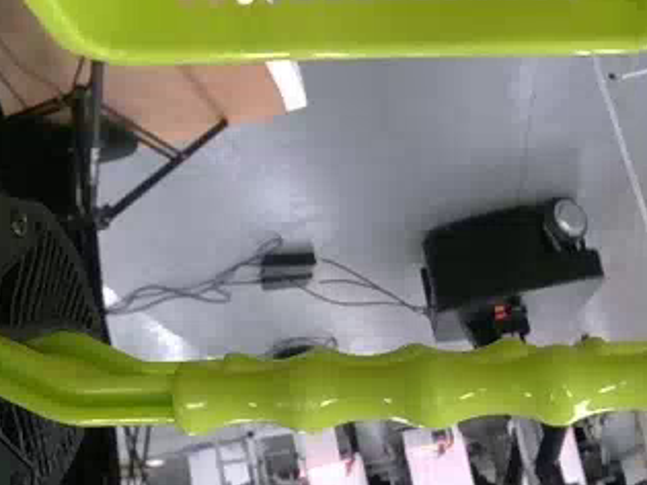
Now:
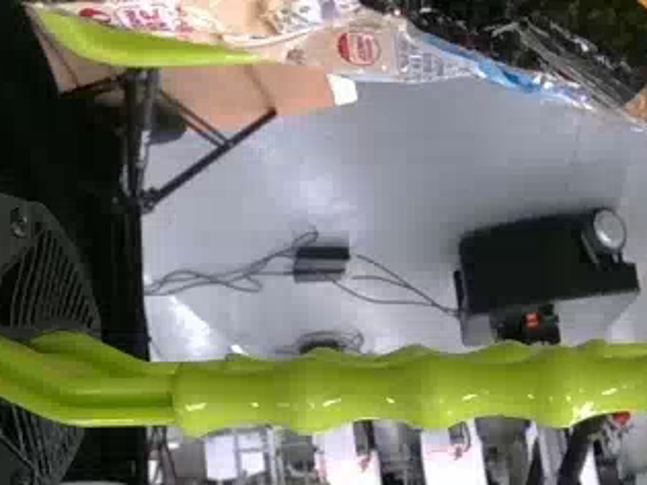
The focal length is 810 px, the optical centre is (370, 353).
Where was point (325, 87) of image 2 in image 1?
[275, 94]
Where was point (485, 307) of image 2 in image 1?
[454, 303]
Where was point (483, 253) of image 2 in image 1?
[445, 250]
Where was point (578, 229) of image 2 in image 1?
[539, 219]
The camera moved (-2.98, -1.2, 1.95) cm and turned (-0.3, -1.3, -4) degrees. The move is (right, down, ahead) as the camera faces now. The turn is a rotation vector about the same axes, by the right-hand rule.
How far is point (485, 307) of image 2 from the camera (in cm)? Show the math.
In image 1: (454, 303)
Lens distortion: small
Corrected for the turn = (454, 303) rotated by (0.3, 1.3, 4) degrees = (476, 305)
Disparity in x = 476 − 485 = -9 px, too small to triangulate
Depth by eye ≈ 269.4 cm
